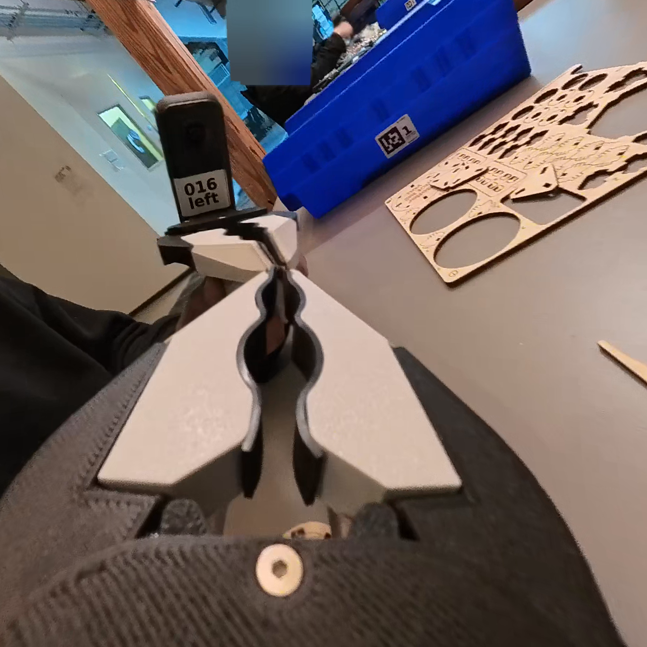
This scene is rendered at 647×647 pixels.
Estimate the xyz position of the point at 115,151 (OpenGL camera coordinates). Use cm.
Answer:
(-233.8, 191.9, -391.3)

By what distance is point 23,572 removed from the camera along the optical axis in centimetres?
5.0

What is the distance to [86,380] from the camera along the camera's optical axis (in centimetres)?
32.0

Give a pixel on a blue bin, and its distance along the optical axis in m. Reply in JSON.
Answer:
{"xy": [418, 116], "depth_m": 0.412}

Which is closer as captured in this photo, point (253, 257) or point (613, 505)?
point (613, 505)

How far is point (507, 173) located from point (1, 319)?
42.4 cm

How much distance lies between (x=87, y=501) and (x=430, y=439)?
6.0cm

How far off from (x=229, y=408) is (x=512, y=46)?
452 mm

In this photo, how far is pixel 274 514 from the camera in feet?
0.651

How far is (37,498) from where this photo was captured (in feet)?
0.190

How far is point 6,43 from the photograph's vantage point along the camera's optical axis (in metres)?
3.173

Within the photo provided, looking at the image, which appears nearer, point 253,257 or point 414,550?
point 414,550

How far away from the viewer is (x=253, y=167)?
1.841 metres

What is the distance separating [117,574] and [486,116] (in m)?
0.454

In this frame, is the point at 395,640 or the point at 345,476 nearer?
the point at 395,640

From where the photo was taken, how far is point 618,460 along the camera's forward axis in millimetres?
135

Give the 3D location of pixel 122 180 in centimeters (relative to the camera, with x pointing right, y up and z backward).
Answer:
(-218.4, 154.5, -379.5)

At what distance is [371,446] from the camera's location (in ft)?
0.239
